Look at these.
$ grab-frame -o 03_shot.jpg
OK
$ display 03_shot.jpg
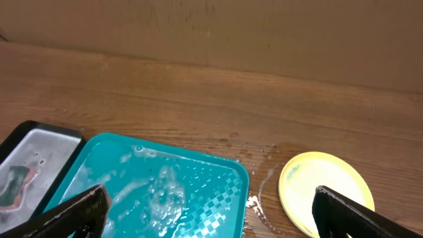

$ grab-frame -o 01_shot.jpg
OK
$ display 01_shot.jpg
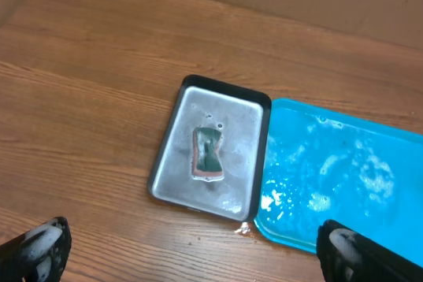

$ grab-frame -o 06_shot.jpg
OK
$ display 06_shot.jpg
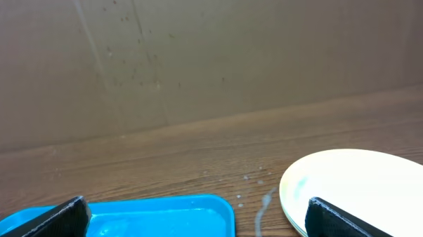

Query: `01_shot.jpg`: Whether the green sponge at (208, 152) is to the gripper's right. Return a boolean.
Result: True
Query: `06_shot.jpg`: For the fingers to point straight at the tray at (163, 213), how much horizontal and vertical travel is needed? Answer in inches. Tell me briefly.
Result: 2.0 in left and 7.7 in down, roughly.
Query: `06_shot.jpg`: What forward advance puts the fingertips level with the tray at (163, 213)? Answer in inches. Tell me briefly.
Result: About 7.4 in along the axis.
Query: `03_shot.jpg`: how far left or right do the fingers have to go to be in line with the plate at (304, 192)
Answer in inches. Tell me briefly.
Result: Maybe 8.0 in right.
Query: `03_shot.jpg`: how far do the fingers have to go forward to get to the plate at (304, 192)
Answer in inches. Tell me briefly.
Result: About 11.2 in along the axis.
